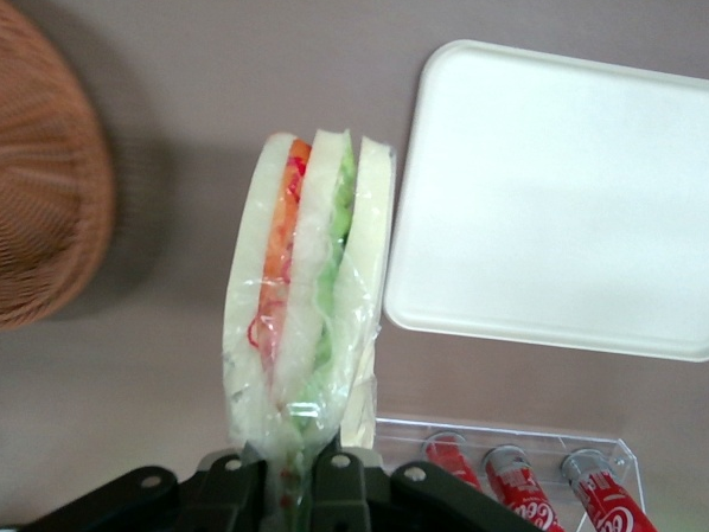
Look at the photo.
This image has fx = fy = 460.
Operator: how far away is the tray located at (567,197) from the camera in this shot
A. 0.426 meters
B. 1.565 meters
C. 0.816 meters
D. 0.222 meters
Robot: A
Operator: Camera distance of the spot at (479,501)?
A. 0.047 meters
B. 0.022 meters
C. 0.098 meters
Robot: C
Operator: Is the distance from the camera to the spot at (63,166) greater than the distance to the spot at (607,478)?
A. No
B. Yes
Robot: A
Operator: Depth estimate for the basket located at (21,184), please.
A. 0.664 meters
B. 0.397 meters
Robot: B
Operator: With the spot at (582,88) as zero, what's the depth of the spot at (119,416)?
A. 0.064 meters
B. 0.113 meters
C. 0.036 meters
D. 0.200 meters
Robot: B
Operator: Which sits in front relative to the camera, the spot at (452,367) or the spot at (52,151)?
A. the spot at (52,151)
B. the spot at (452,367)
Robot: A
Operator: Estimate the true distance between the tray located at (567,197) and the basket located at (21,184).
A. 0.485 meters
B. 0.263 meters
Robot: A
